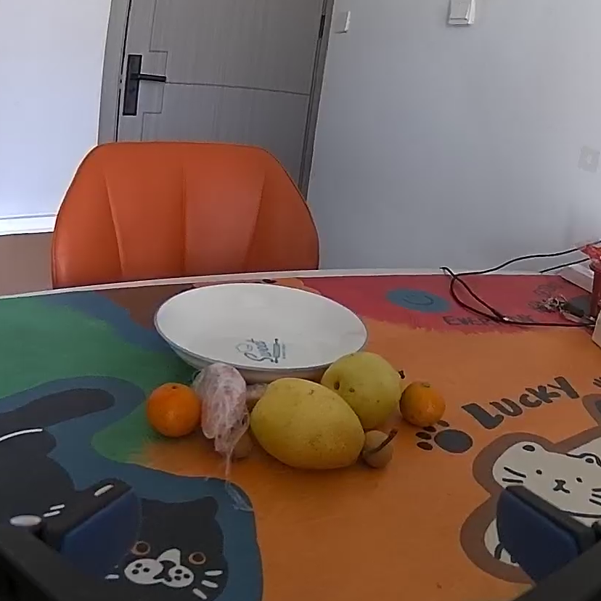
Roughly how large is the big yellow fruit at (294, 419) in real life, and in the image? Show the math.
Actual size ≈ 7.9 cm
Edges: (257, 401), (359, 452)
Apparent size = √((359 - 257)² + (452 - 401)²) = 114 px
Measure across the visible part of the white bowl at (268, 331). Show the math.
Actual size ≈ 19.8 cm
Edges: (157, 332), (366, 332)
Apparent size = 366 - 157 = 209 px
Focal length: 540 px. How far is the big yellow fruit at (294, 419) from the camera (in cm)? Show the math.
Distance from the camera = focal length × actual size / apparent size = 540 × 7.9 / 114 = 37.4 cm
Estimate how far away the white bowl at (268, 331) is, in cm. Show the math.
Distance from the camera = focal length × actual size / apparent size = 540 × 19.8 / 209 = 51.2 cm
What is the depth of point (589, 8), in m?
0.93
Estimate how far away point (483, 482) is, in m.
0.39
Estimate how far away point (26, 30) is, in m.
1.41
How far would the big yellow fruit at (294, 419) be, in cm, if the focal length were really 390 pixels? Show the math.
Distance from the camera = focal length × actual size / apparent size = 390 × 7.9 / 114 = 27.0 cm
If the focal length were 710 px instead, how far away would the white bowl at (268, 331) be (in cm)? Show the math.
Distance from the camera = focal length × actual size / apparent size = 710 × 19.8 / 209 = 67.3 cm
